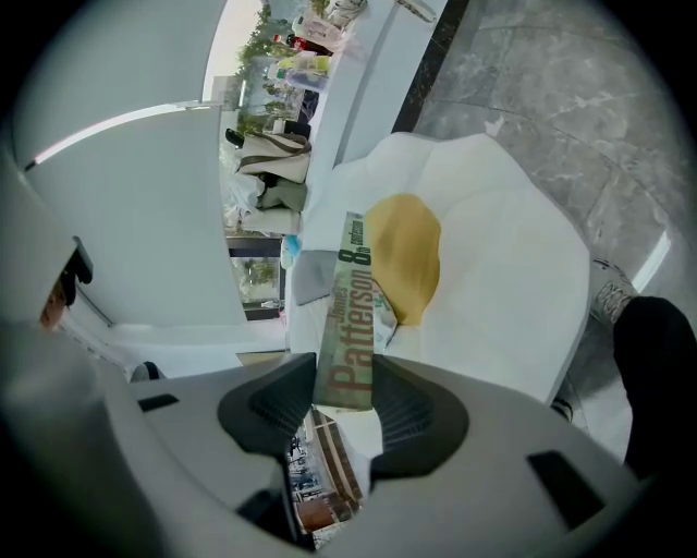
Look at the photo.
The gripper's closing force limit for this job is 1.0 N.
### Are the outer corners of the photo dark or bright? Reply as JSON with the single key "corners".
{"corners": "dark"}

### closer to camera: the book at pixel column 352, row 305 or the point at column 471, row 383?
The point at column 471, row 383 is in front.

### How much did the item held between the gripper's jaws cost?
Can't tell from the photo.

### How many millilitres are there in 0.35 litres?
350 millilitres

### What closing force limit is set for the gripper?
The closing force limit is 1.0 N.

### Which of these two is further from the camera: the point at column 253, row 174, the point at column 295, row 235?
the point at column 295, row 235

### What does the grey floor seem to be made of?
Marble or marble-look tile

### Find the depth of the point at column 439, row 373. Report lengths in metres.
The depth is 0.073 m.

